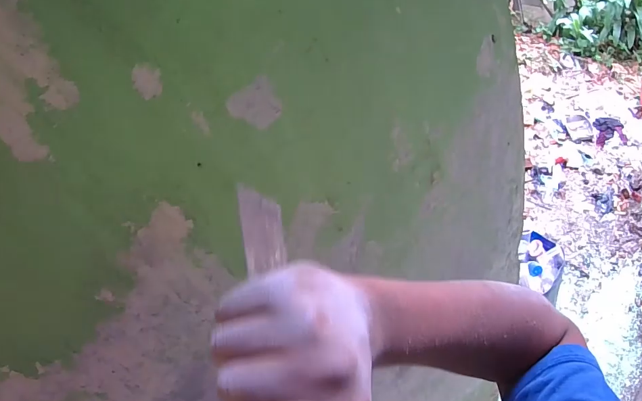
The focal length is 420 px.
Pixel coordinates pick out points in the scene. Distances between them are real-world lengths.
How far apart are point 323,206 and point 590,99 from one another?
10.612 ft

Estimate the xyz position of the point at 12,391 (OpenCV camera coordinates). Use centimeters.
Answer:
(-22.4, 13.8, 22.0)

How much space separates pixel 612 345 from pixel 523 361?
181.6 centimetres

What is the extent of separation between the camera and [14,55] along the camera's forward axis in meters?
0.164

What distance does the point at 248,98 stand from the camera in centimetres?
27.2

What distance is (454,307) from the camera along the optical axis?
259mm

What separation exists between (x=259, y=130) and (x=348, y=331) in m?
0.163

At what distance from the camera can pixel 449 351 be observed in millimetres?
253

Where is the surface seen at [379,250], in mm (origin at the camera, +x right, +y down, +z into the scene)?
(63, 51, 434)

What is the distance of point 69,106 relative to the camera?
0.643 feet

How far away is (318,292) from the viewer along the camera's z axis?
0.621 feet

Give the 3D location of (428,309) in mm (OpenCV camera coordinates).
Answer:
(69, 65, 247)

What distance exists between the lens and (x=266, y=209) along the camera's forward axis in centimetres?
25.4

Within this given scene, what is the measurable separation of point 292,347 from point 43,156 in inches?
6.74

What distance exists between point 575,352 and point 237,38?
337 mm

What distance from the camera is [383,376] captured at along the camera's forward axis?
0.593 metres

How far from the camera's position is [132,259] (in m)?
0.258
